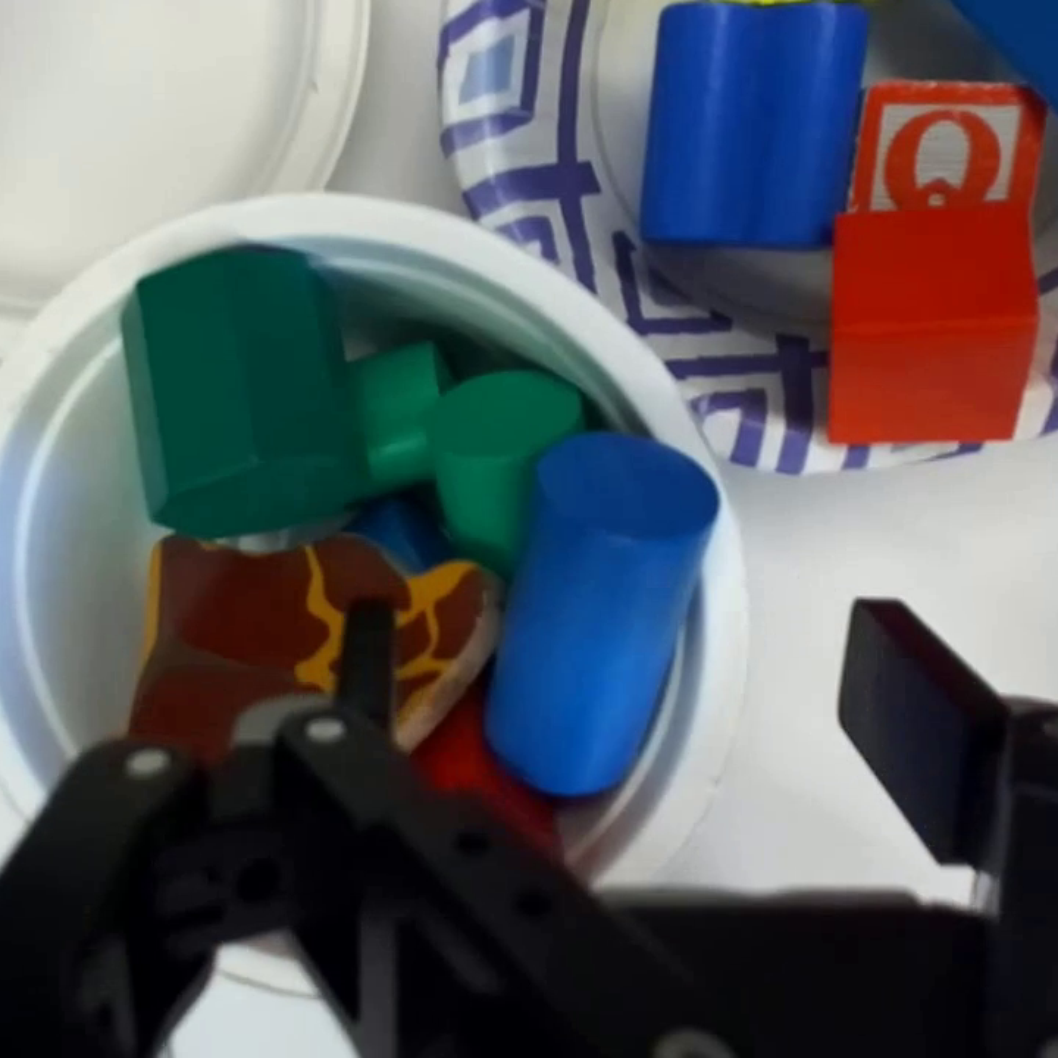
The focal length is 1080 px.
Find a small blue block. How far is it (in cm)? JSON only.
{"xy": [394, 523], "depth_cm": 22.0}
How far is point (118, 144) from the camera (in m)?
0.253
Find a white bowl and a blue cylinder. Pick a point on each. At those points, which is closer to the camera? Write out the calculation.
White bowl: at (55, 534), depth ≈ 23.0 cm
Blue cylinder: at (623, 512), depth ≈ 16.7 cm
Compare the depths: 16.7 < 23.0
Closer to the camera: blue cylinder
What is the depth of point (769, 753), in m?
0.249
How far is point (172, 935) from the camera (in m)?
0.114
